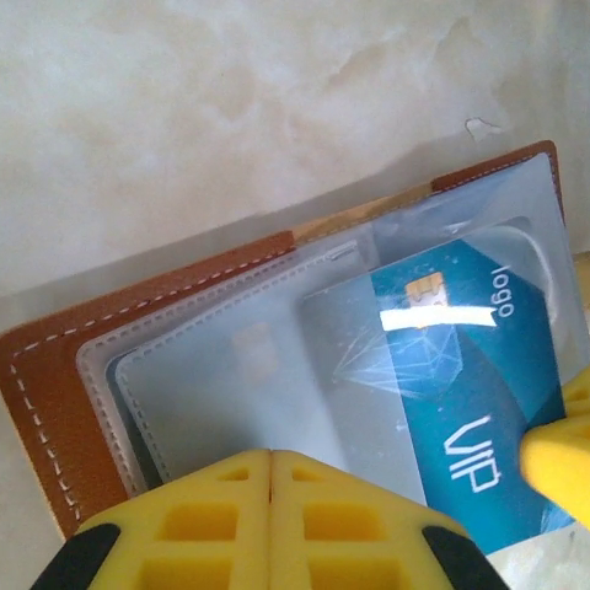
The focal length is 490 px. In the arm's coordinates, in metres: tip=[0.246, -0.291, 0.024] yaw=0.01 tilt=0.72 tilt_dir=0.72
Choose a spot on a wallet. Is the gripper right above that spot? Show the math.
Wallet: pixel (229, 322)
Spot straight below the gripper: (242, 459)
Error right in the image ~ -0.010 m
Error up in the image ~ 0.030 m
Image right, in the arm's axes = (cos(yaw), sin(yaw)) = (cos(0.01), sin(0.01)) = (1.000, 0.010)
Image up, in the arm's axes = (-sin(yaw), cos(yaw)) = (-0.010, 1.000)
Move = error right * image right + error up * image up = -0.010 * (1.000, 0.010) + 0.030 * (-0.010, 1.000) = (-0.010, 0.030) m
Target = tip + move = (0.246, -0.291) + (-0.010, 0.030) = (0.236, -0.261) m
Length of the move = sqrt((-0.010)**2 + 0.030**2) = 0.032 m
Lined up (within 0.02 m)? 0.032 >= 0.02, so no
